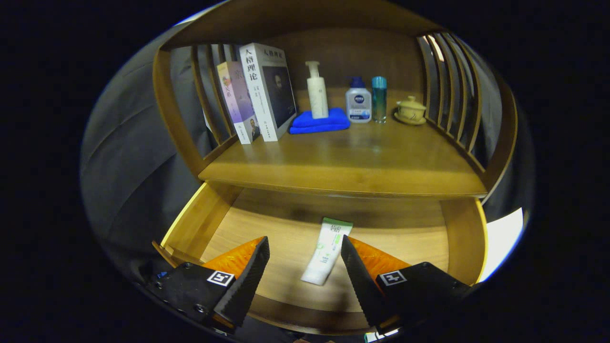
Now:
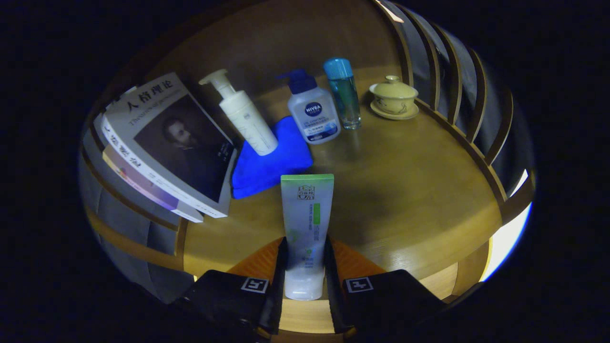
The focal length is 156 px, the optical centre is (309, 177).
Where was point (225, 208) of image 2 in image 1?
[279, 136]
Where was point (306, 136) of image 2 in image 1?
[349, 114]
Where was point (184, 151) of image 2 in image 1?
[276, 92]
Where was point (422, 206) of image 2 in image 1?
[411, 154]
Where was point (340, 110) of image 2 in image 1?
[374, 107]
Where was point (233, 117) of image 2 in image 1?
[311, 89]
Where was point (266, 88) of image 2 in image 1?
[333, 85]
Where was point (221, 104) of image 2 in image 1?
[308, 79]
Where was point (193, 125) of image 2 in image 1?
[283, 83]
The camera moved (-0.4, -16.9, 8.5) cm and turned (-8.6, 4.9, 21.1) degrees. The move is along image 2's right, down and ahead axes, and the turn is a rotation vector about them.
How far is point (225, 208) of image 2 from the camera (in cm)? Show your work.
Same point in image 1: (279, 136)
Lens distortion: too large to triangulate
Depth by eye ≈ 21.4 cm
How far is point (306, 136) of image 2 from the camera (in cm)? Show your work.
Same point in image 1: (349, 114)
Lens distortion: too large to triangulate
Depth by eye ≈ 22.6 cm
